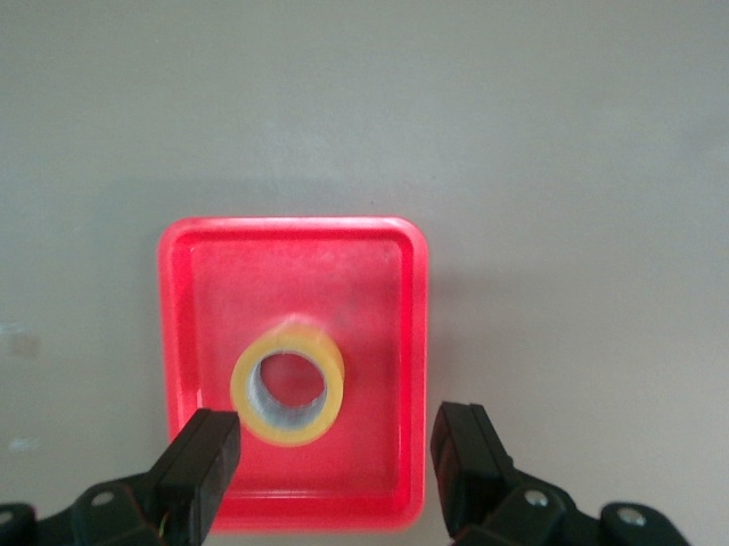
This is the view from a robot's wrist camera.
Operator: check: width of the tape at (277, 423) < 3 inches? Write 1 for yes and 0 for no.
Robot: 0
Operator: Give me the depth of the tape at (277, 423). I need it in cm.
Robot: Approx. 44.0 centimetres
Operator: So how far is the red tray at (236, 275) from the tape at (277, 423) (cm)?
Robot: Approx. 15.7 centimetres
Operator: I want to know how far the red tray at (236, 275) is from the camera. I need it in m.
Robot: Approx. 0.460 metres
